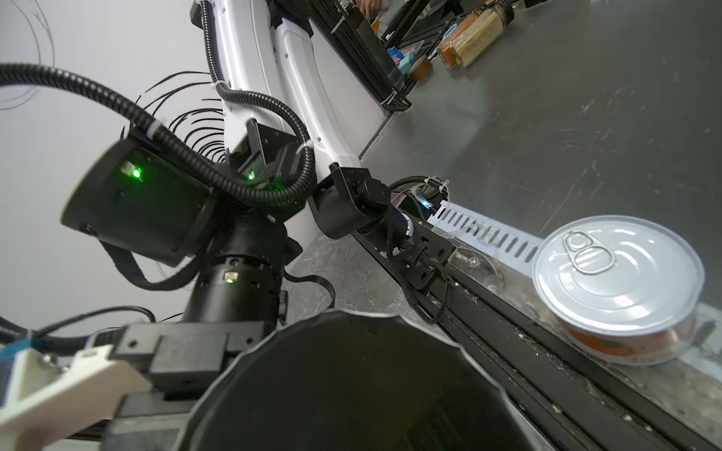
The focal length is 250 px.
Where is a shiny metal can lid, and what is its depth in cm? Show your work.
Pixel: (618, 273)
Edge pixels: (606, 334), (629, 217)
Size in pixels = sqrt((629 - 606)**2 + (334 - 217)**2) = 119 px
Real size ~ 7.3 cm
Distance = focal length * real size / size in pixels = 250 * 7.3 / 119 = 15.3 cm
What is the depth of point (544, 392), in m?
0.199
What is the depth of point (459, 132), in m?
0.423
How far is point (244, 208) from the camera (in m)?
0.184
